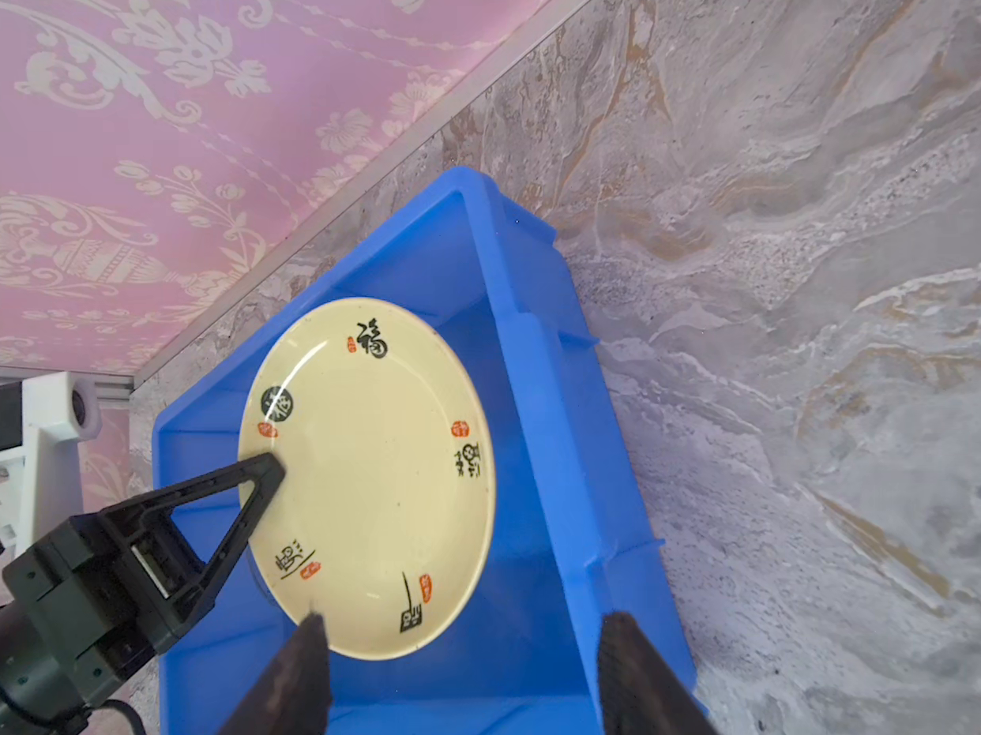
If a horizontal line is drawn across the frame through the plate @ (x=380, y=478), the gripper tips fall below it.
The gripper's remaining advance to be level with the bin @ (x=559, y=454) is 9.3 cm.
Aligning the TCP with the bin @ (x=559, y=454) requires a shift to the right.
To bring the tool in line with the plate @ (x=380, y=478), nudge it left.
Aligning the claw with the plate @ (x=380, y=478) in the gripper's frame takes 3.8 cm left and 9.0 cm down.
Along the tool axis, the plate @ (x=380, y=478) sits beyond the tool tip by 14.8 cm.
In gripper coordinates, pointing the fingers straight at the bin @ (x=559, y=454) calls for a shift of 3.8 cm right and 3.4 cm down.
